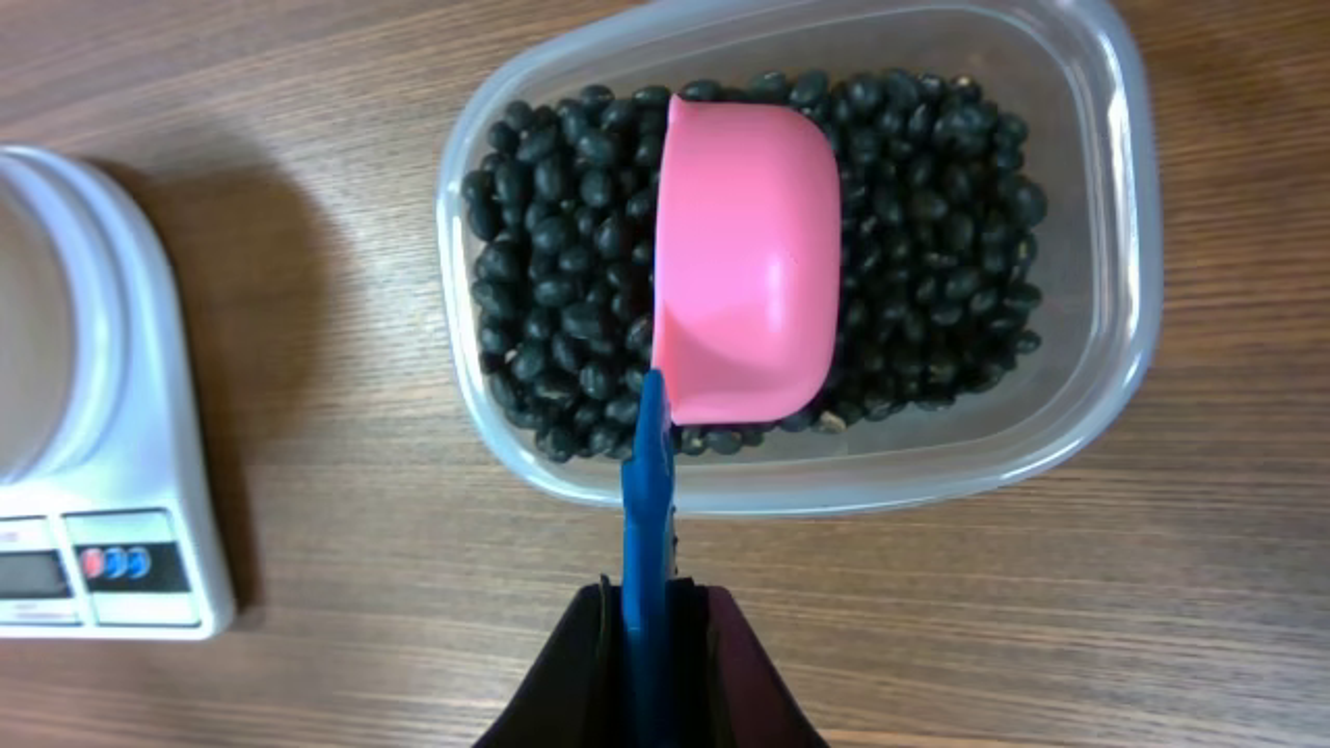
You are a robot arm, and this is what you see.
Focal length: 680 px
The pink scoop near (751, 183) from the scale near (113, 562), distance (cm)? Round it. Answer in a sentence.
The direct distance between the pink scoop near (751, 183) and the scale near (113, 562) works out to 33 cm.
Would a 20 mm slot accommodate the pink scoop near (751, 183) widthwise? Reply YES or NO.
NO.
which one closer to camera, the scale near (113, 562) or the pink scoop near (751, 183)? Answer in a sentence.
Between the scale near (113, 562) and the pink scoop near (751, 183), the lens is nearest to the pink scoop.
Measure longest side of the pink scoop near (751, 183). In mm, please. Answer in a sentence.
The true length of the pink scoop near (751, 183), not its pixel size, is 64 mm.
